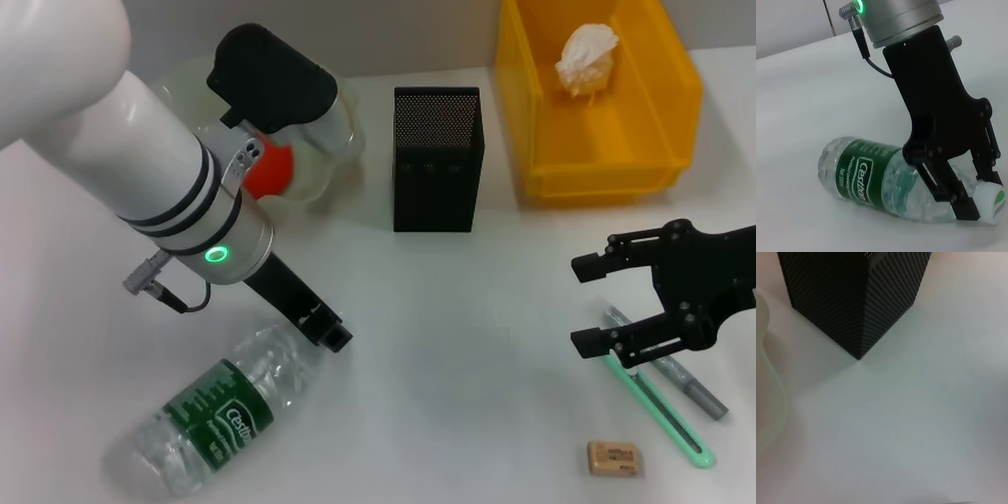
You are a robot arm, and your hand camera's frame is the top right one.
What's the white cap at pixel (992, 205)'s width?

2.4 cm

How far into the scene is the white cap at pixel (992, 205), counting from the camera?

36.5 cm

